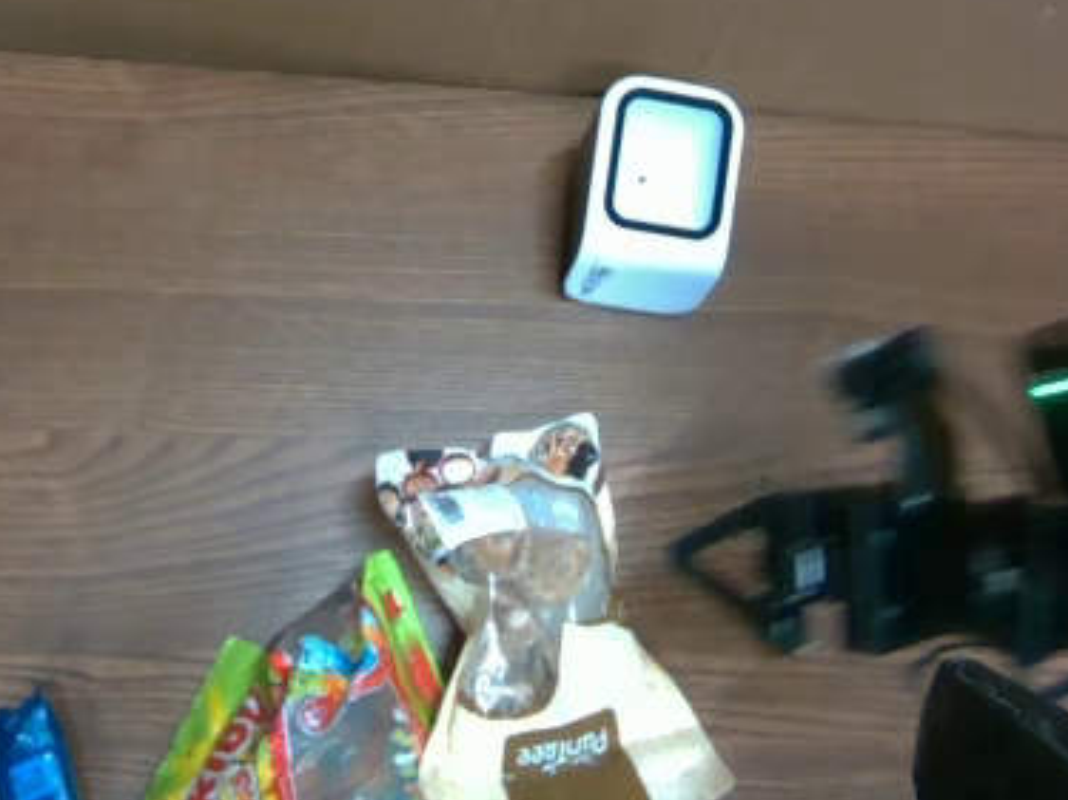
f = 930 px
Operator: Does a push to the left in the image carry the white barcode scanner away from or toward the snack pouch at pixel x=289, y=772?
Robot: toward
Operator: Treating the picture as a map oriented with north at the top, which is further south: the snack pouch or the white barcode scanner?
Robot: the snack pouch
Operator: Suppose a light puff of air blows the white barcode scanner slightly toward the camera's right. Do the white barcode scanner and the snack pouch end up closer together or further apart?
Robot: further apart
